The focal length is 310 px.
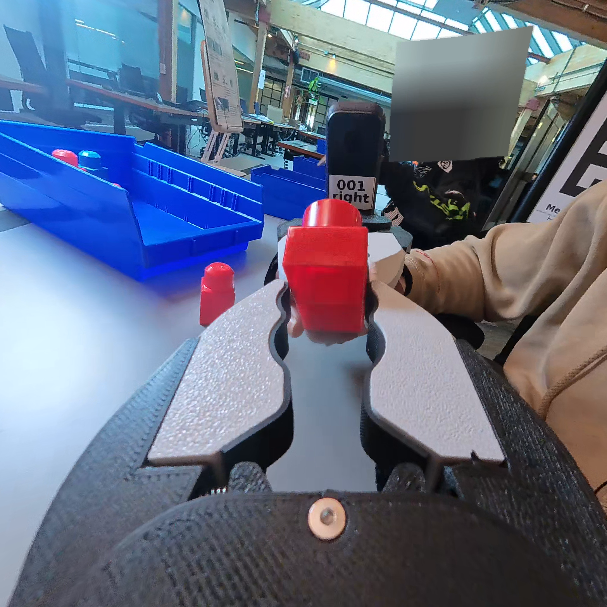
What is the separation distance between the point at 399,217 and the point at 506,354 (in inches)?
21.54

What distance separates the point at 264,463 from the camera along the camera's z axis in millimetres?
75

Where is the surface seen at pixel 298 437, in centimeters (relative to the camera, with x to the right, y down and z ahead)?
(-0.2, 9.8, 23.1)

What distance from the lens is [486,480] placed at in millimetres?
56

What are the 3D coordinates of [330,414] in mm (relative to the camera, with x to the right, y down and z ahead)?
(24, 91, 255)

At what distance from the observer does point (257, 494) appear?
0.176 feet

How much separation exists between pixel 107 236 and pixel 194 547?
37.7 cm

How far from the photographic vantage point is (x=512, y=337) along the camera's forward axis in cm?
64.4

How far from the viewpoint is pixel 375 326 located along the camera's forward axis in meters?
0.099

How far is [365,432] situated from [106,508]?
5.3 cm

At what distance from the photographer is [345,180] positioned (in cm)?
26.0

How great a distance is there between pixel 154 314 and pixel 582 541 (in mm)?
335

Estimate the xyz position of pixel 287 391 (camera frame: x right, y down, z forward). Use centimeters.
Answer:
(-0.3, 2.1, 7.7)

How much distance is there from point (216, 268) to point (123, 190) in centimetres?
11.0

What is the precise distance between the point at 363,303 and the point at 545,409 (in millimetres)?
262

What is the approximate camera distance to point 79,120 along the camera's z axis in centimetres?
336.1

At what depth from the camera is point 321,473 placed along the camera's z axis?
20.9 centimetres

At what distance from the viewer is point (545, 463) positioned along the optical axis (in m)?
0.058
